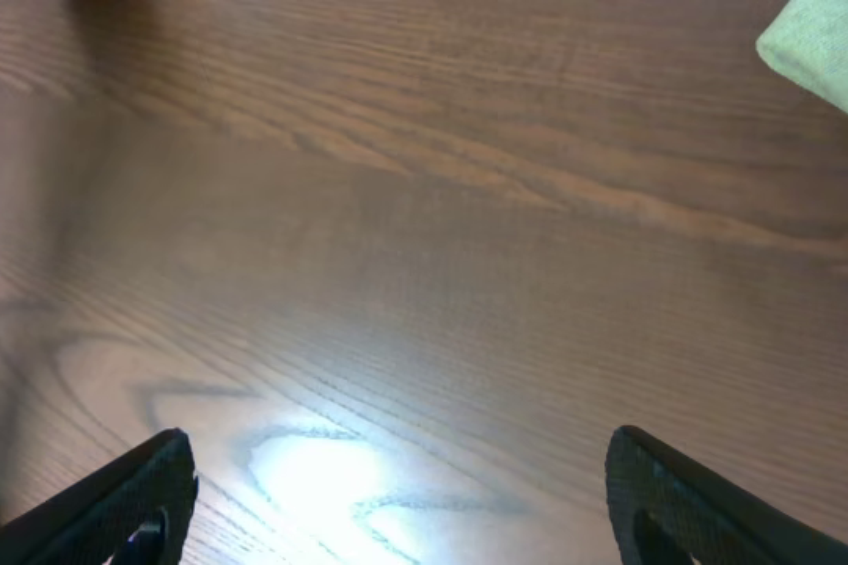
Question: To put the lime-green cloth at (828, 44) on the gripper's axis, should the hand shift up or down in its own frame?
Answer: up

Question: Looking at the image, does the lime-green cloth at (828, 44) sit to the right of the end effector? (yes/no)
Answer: Yes.

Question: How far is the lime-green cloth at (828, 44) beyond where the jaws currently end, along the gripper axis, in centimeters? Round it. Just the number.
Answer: 22

